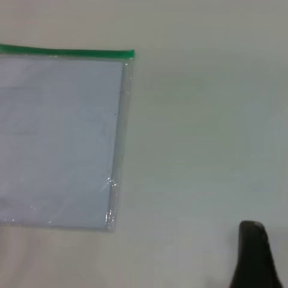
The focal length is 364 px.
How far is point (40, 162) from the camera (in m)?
0.461
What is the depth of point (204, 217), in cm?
43.8
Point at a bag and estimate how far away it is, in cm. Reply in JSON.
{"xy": [59, 138], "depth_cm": 46.8}
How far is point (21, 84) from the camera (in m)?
0.488
